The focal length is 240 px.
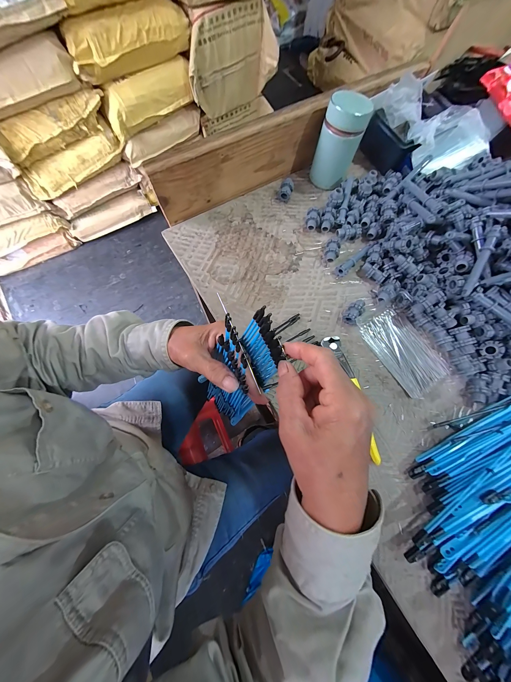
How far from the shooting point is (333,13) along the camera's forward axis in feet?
4.433

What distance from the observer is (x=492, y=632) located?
230 mm

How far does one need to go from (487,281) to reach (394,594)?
39.1 centimetres

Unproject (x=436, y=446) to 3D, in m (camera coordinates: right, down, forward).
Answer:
(0.231, 0.135, 0.305)

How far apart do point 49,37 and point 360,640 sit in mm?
1438

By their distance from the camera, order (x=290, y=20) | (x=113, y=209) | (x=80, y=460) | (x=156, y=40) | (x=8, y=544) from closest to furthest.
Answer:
(x=8, y=544) < (x=80, y=460) < (x=156, y=40) < (x=113, y=209) < (x=290, y=20)

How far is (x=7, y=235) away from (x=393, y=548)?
157.7 cm

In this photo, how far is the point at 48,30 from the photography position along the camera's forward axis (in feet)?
2.360

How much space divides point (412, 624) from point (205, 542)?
0.298m

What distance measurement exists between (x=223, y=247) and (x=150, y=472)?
0.370 metres

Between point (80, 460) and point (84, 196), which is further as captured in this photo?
point (84, 196)

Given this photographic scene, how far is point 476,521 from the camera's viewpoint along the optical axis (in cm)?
26.2

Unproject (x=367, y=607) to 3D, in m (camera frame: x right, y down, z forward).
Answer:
(0.079, 0.188, 0.168)

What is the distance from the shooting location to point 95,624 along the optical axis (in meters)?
0.161

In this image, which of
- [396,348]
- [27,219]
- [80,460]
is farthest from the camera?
[27,219]

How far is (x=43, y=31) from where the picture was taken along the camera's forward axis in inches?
28.00

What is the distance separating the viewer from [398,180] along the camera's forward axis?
402mm

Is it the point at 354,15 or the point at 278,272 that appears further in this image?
the point at 354,15

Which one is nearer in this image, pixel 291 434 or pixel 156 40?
pixel 291 434

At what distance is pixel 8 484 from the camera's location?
0.553 ft

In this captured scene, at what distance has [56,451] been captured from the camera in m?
0.213

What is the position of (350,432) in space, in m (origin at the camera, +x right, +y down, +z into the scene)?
(0.061, 0.058, 0.153)

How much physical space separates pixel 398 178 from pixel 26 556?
24.11 inches
